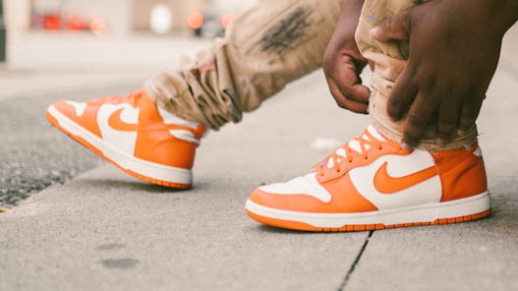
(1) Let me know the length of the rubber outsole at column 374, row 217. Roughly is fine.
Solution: 0.3 metres
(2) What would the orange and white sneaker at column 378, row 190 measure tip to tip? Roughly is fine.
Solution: 0.3 metres
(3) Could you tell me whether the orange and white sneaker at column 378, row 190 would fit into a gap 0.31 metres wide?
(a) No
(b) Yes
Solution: (b)
